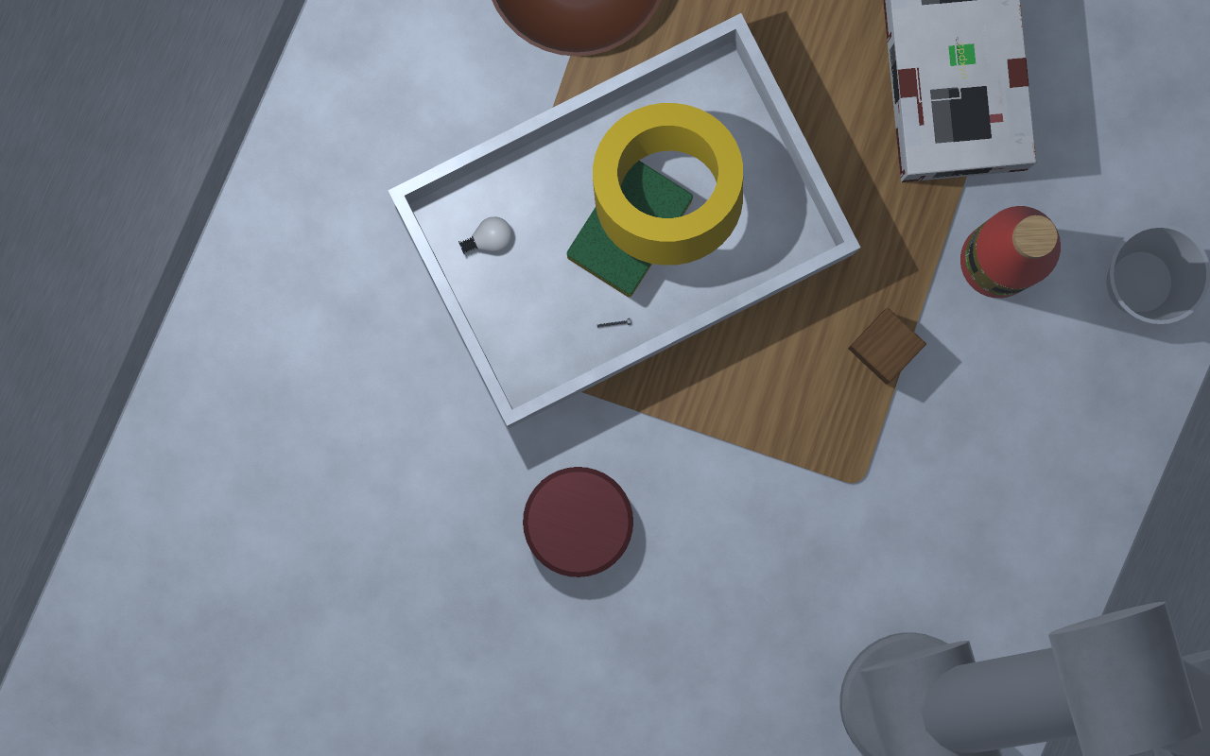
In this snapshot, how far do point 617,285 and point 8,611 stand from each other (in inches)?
39.14

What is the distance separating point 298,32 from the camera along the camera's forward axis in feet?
8.861

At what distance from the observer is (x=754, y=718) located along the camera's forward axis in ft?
8.795

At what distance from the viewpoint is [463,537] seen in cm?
268.6

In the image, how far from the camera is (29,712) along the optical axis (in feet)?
8.791

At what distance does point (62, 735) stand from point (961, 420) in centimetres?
74.0

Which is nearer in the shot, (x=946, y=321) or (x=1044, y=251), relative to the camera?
(x=1044, y=251)

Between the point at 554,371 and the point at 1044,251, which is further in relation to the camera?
the point at 554,371

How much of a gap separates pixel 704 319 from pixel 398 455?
0.268m

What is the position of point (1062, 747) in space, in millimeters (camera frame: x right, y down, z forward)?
(448, 362, 3384)

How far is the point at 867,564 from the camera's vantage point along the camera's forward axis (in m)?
2.686

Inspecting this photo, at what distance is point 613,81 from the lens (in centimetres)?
262.2

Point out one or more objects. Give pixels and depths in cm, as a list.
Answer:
- bulb [489, 236]: 266.2 cm
- cube [887, 346]: 264.8 cm

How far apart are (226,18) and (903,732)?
1266 mm

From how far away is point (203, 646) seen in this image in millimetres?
2682

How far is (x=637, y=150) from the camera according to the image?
2.633m

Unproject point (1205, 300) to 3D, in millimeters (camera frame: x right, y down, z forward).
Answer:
(469, -61, 2694)
